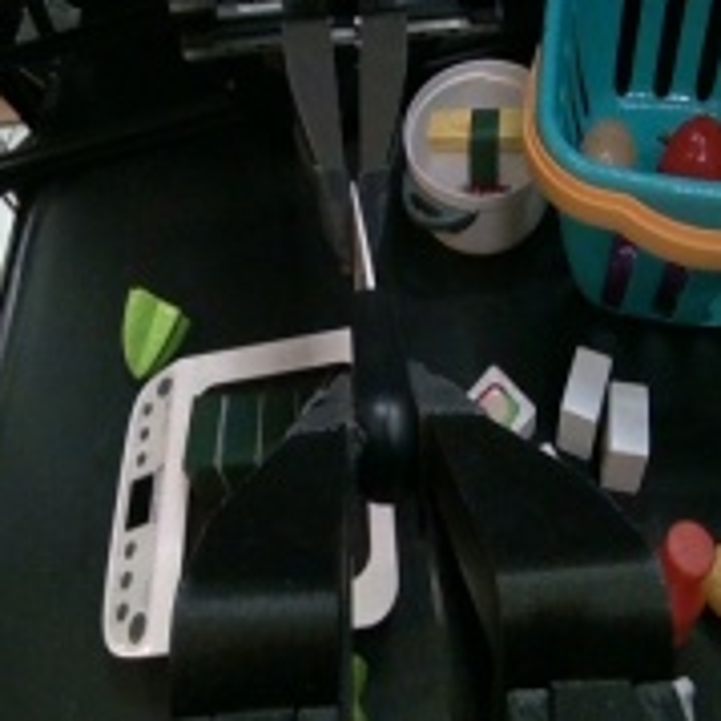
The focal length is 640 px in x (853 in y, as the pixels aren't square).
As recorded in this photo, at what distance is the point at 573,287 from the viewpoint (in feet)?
1.457

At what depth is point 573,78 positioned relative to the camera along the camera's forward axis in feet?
1.519

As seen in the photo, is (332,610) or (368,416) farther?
(368,416)

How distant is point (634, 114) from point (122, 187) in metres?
0.449

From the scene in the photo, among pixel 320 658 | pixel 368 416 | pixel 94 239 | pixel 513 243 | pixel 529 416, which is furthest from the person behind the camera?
pixel 94 239

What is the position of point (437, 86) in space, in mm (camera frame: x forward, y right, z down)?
(480, 59, -158)

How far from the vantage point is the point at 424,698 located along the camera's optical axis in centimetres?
33.9

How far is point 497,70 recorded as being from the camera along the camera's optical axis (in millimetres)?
474

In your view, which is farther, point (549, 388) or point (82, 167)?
point (82, 167)

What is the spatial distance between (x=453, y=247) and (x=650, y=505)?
18.3cm

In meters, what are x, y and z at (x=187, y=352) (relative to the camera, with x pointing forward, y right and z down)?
(0.470, -0.129, -0.005)

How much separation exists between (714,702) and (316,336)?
0.892 ft

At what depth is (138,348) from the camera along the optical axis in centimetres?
46.0

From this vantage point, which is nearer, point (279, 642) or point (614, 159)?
point (279, 642)

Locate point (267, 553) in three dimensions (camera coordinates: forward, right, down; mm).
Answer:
(82, -12, 19)

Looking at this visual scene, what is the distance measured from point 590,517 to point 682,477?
33.2cm

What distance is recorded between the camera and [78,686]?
36.9cm

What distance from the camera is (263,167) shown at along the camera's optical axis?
1.840 ft

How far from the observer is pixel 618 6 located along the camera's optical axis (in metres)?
0.472

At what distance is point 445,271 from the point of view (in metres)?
0.468

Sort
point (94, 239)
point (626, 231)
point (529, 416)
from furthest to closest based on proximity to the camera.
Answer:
point (94, 239)
point (529, 416)
point (626, 231)

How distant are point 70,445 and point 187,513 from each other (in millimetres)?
129

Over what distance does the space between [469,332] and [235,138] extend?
0.282 meters
